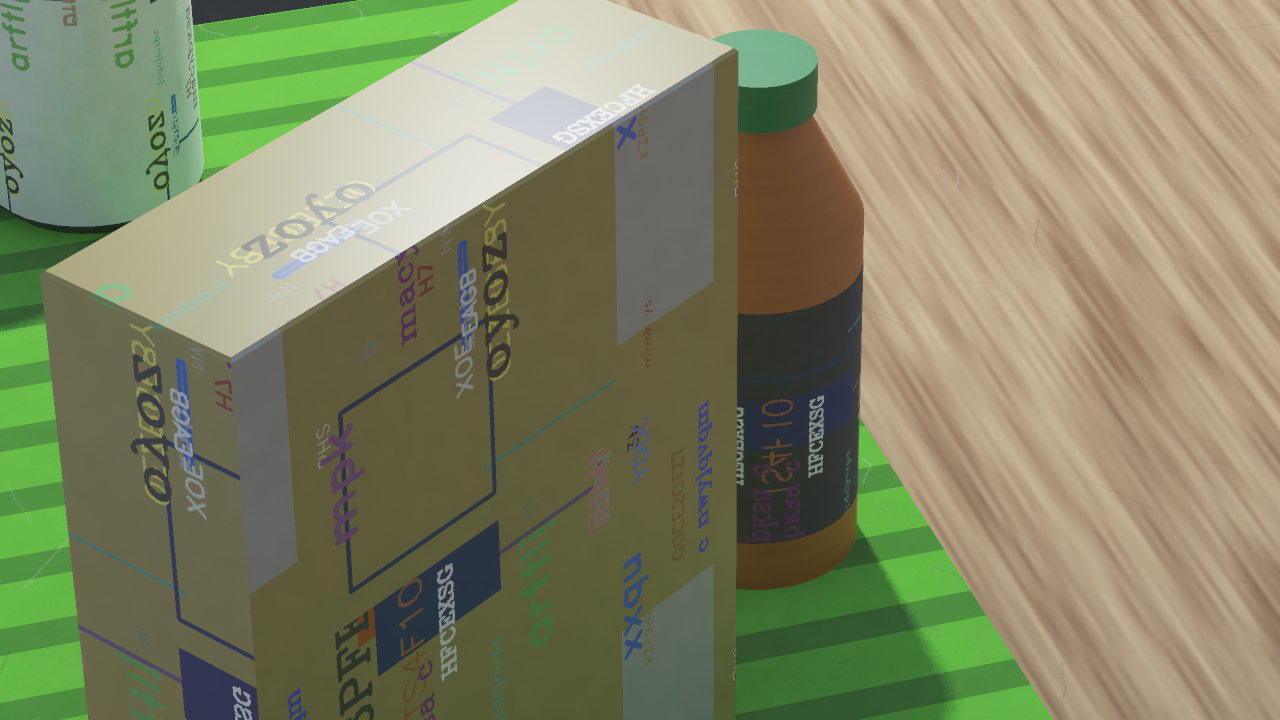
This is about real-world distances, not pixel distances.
The distance from the point at (202, 13) to the point at (310, 304) is 213.9cm.
Straight-line distance, the point at (947, 336) to the point at (1220, 19): 21.6cm.
In this image, the depth of the point at (202, 13) is roughly 290.6cm.
